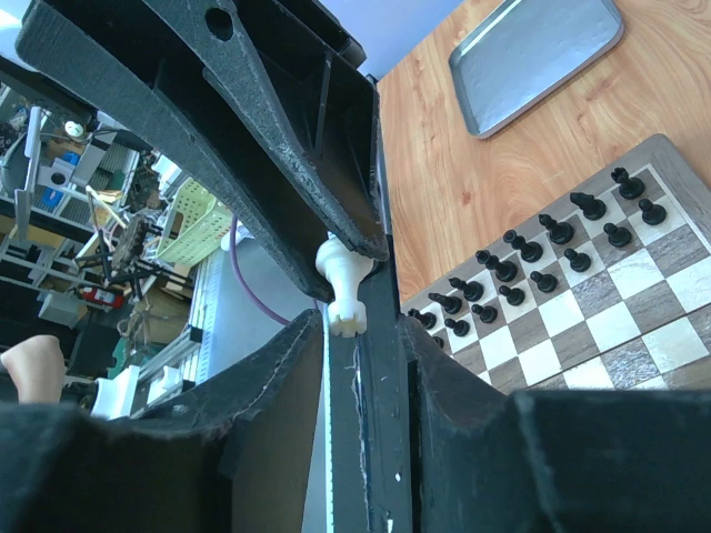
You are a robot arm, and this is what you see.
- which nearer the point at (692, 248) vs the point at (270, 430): point at (270, 430)
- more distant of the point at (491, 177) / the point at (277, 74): point at (491, 177)
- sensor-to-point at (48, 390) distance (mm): 1024
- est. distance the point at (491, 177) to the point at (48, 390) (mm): 1007
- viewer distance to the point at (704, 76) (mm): 371
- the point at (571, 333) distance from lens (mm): 355
